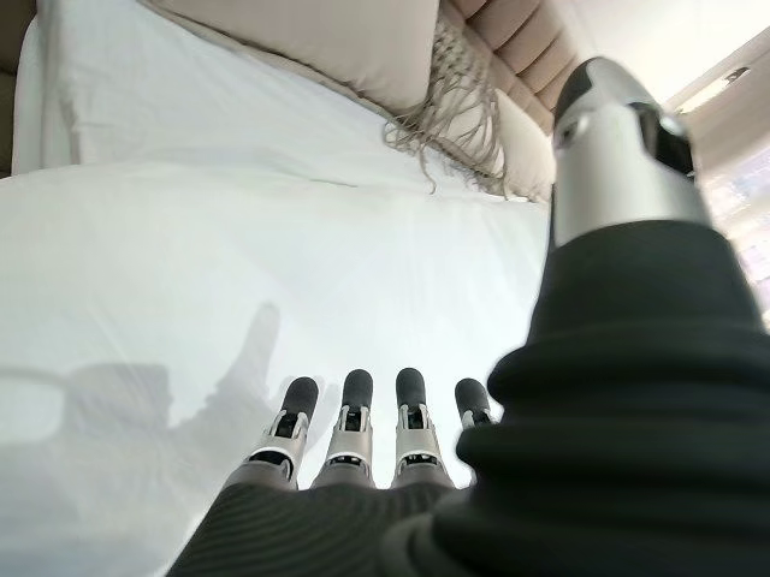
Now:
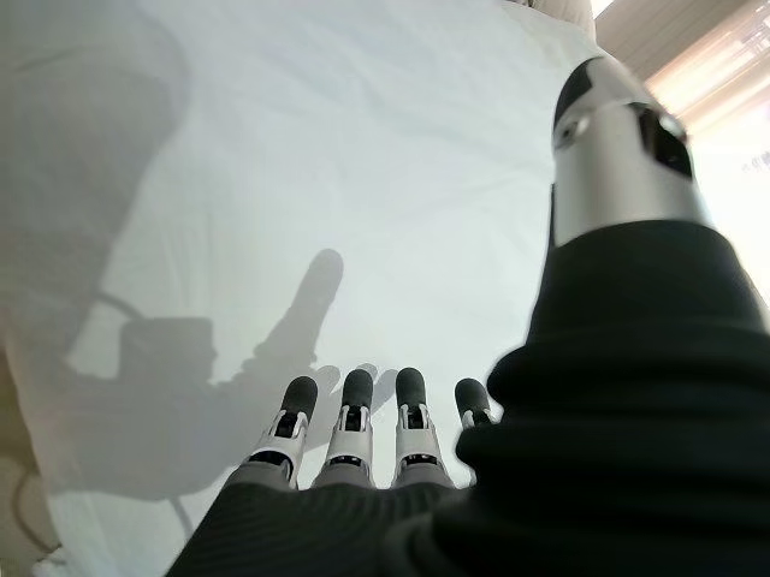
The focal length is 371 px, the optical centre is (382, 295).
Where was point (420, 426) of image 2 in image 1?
on the gripper
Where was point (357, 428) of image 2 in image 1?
on the gripper
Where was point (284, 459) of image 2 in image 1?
on the gripper
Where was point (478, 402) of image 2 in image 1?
on the gripper
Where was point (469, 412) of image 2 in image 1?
on the gripper
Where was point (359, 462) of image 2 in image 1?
on the gripper
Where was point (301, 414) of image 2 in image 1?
on the gripper
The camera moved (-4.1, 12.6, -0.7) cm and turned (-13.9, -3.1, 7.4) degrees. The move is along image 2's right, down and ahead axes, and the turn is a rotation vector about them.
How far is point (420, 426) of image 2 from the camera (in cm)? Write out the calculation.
Same point in image 1: it moves with the camera, so can't triangulate
Estimated depth ≈ 12.6 cm
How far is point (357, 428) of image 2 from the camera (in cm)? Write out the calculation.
Same point in image 1: it moves with the camera, so can't triangulate
Estimated depth ≈ 12.7 cm
